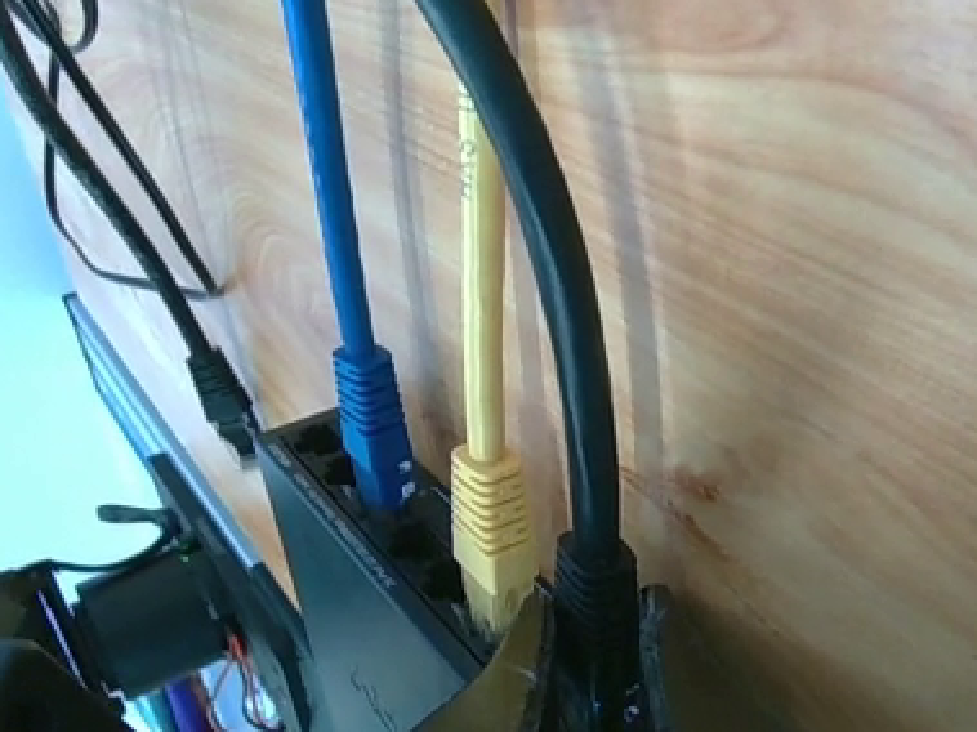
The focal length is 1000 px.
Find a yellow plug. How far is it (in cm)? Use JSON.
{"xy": [496, 550], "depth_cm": 15.7}
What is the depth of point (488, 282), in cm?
13.9
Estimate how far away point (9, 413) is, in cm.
69.5
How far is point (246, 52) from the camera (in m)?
0.211
